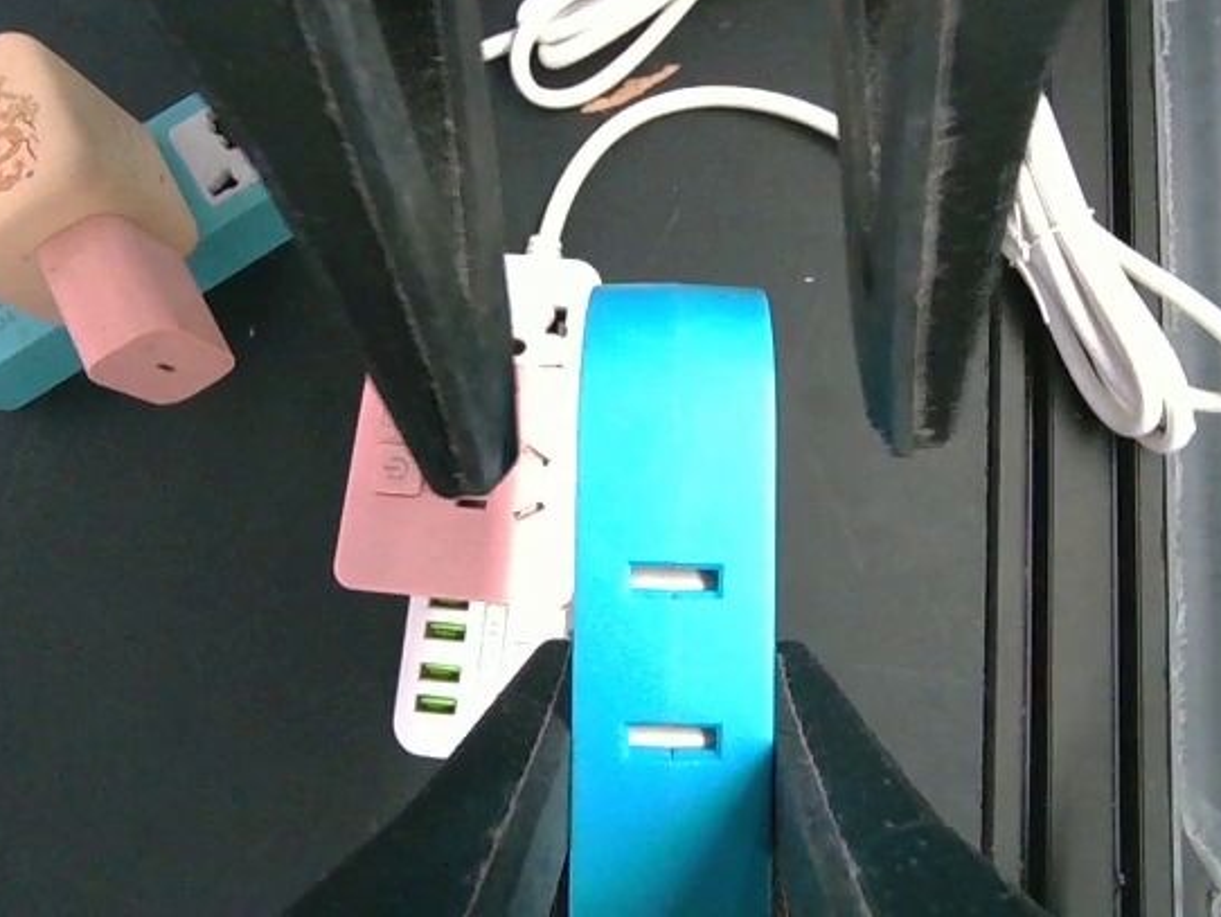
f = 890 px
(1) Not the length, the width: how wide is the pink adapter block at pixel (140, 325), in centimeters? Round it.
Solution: 4 centimeters.
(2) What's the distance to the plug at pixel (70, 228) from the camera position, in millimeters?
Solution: 246 millimeters.
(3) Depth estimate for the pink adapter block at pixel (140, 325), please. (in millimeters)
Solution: 238 millimeters.
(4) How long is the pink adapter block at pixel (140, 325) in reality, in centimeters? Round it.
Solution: 6 centimeters.
